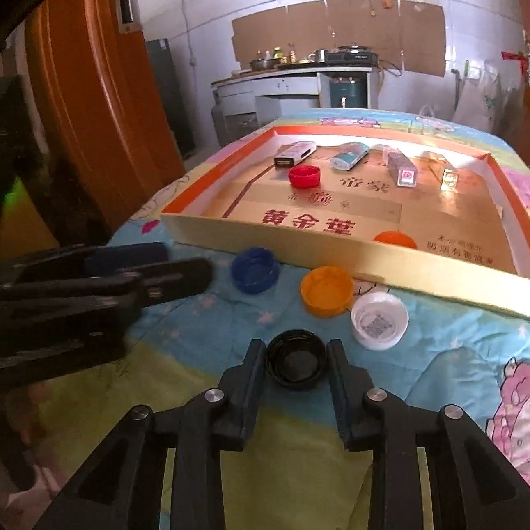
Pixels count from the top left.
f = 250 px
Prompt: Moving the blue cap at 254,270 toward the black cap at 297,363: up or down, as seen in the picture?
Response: down

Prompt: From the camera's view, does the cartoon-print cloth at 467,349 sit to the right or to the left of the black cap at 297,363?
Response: right

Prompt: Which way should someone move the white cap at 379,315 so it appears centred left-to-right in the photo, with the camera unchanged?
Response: left

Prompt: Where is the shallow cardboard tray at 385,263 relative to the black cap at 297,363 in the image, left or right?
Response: right

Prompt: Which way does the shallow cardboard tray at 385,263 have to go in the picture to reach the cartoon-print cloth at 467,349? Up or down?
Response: down

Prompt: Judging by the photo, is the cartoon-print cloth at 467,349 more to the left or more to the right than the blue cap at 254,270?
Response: right

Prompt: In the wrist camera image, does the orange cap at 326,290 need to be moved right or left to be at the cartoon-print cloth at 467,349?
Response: right

